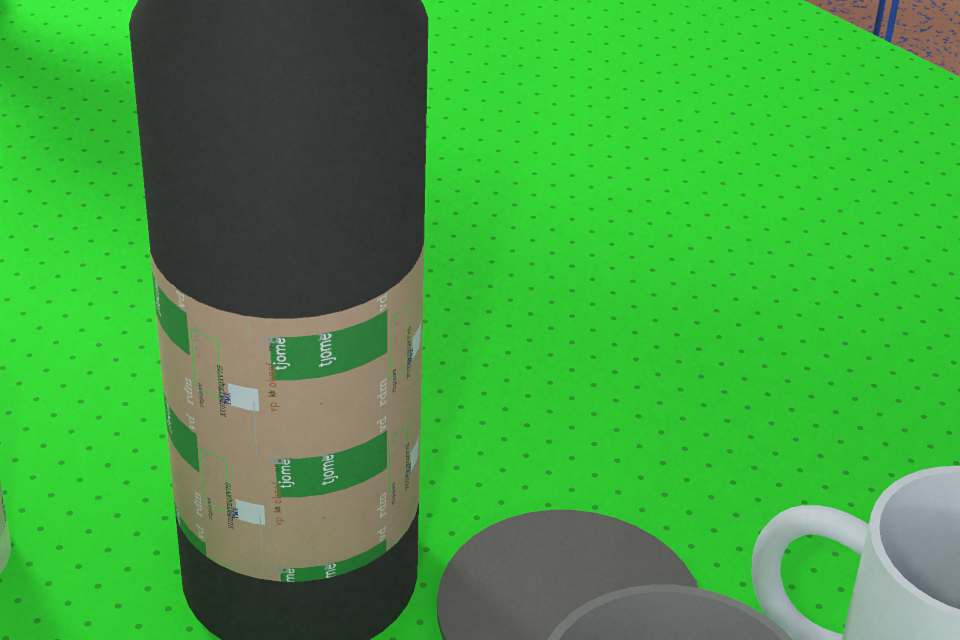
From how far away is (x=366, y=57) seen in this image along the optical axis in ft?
1.701

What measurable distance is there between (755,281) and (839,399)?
8.4 cm

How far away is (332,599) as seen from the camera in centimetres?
64.1

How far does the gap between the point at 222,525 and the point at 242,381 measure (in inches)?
2.71

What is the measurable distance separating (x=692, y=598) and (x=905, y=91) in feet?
1.610

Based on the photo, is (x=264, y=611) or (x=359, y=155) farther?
(x=264, y=611)

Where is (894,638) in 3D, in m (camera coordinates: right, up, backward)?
(0.130, -0.100, -0.579)

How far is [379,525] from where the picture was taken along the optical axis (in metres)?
0.632

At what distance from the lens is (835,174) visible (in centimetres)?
91.0

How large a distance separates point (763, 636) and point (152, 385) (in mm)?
318

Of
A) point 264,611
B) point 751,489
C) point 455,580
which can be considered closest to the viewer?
point 264,611

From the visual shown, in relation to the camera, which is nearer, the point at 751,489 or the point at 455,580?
the point at 455,580

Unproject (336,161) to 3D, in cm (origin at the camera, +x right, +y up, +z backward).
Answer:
(-4.1, 4.5, -52.9)

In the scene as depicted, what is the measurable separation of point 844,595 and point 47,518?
0.303 metres

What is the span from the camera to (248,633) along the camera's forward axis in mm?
652

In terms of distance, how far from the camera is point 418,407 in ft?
2.065

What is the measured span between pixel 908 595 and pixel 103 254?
16.64 inches

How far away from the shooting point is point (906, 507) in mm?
610

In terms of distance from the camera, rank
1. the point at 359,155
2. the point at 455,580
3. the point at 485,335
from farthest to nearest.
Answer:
the point at 485,335, the point at 455,580, the point at 359,155

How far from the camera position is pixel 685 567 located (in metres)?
0.693

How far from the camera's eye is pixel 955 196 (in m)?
0.898

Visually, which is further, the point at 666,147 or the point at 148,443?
the point at 666,147

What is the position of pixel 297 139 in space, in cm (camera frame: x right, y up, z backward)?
(-5.1, 5.1, -52.0)
